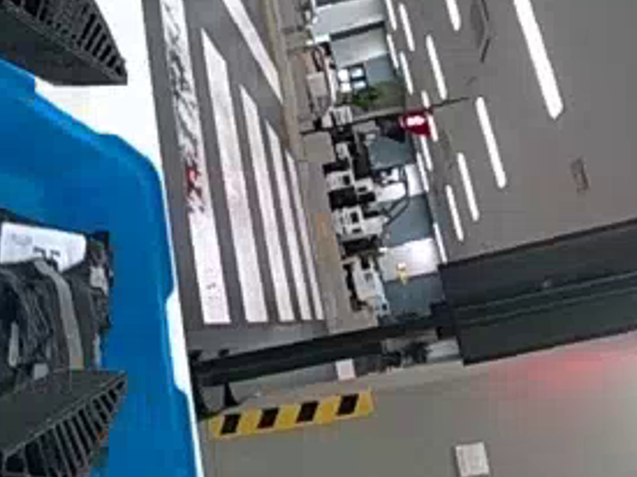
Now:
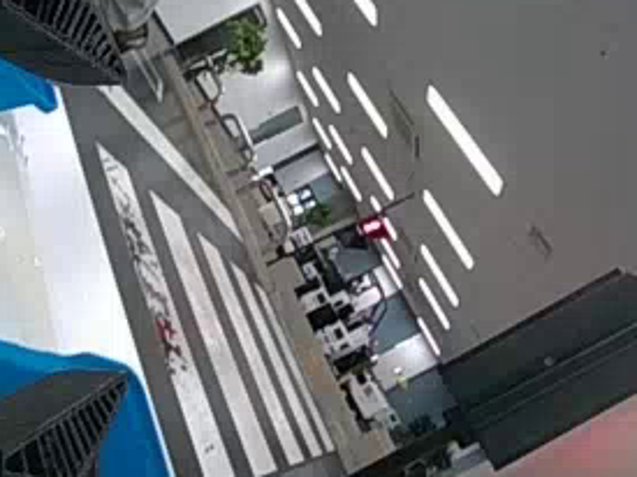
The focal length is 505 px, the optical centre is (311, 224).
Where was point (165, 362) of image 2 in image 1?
[186, 199]
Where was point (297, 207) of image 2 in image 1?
[346, 84]
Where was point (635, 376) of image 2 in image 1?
[624, 318]
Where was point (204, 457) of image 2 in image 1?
[205, 292]
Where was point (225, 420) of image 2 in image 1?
[231, 268]
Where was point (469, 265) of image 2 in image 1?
[501, 183]
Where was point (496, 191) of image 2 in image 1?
[554, 114]
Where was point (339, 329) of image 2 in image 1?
[355, 214]
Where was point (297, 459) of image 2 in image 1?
[288, 317]
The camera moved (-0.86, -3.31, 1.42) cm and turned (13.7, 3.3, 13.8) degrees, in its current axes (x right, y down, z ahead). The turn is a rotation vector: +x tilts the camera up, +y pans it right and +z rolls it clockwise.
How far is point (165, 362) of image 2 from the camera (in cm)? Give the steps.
Same point in image 1: (186, 199)
Lens distortion: small
With the camera's turn undone = (186, 199) rotated by (-13.7, -3.3, -13.8) degrees = (164, 356)
Disparity in y = 356 - 362 = -6 px, too small to triangulate
Depth ≈ 264.8 cm
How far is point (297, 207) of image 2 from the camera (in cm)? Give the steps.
Same point in image 1: (346, 84)
Lens distortion: small
With the camera's turn undone = (346, 84) rotated by (-13.7, -3.3, -13.8) degrees = (297, 206)
Disparity in y = 206 - 207 = -1 px, too small to triangulate
Depth ≈ 826.5 cm
